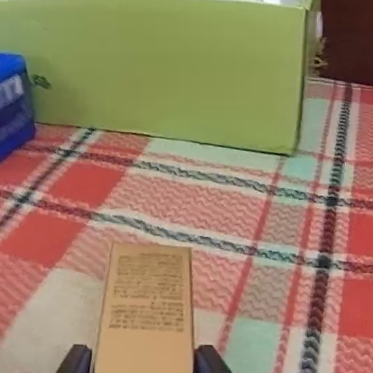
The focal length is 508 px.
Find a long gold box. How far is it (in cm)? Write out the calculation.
Location: (146, 338)
Endpoints: (93, 348), (193, 356)
Span in the image = sqrt((193 - 93)^2 + (356 - 348)^2) = 100 px
Actual span ≈ 2.7 cm
Distance from the camera = focal length * actual span / span in the image = 508 * 2.7 / 100 = 13.7 cm
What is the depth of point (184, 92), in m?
0.28
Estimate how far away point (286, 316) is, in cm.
19.4
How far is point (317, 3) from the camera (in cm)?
30.5
